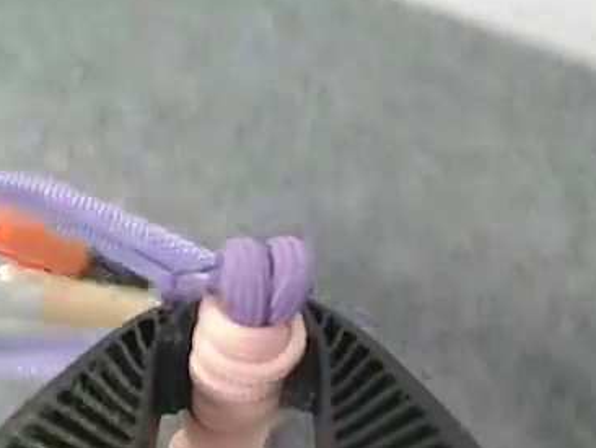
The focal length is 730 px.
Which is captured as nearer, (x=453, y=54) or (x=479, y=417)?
(x=479, y=417)

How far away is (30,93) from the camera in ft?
1.406

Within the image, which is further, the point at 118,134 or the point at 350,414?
the point at 118,134

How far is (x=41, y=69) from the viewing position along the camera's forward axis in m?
0.437

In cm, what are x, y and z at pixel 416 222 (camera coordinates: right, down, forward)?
(6.1, -0.1, 37.9)

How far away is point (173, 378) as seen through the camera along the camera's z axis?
0.392 ft

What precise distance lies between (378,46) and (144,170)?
0.510 feet

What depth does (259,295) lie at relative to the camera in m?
0.116

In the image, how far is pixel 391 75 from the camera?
1.383ft

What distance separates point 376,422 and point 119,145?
336 millimetres

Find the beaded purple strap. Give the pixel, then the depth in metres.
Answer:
[259, 271], 0.117 metres

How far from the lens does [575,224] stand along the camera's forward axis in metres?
0.374

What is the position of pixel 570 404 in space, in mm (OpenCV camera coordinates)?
(122, 81, 334)

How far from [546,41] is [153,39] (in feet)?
0.755

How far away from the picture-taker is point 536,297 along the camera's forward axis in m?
0.357

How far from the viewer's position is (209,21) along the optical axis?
1.469ft

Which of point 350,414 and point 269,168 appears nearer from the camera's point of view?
point 350,414

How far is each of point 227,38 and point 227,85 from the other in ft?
0.117
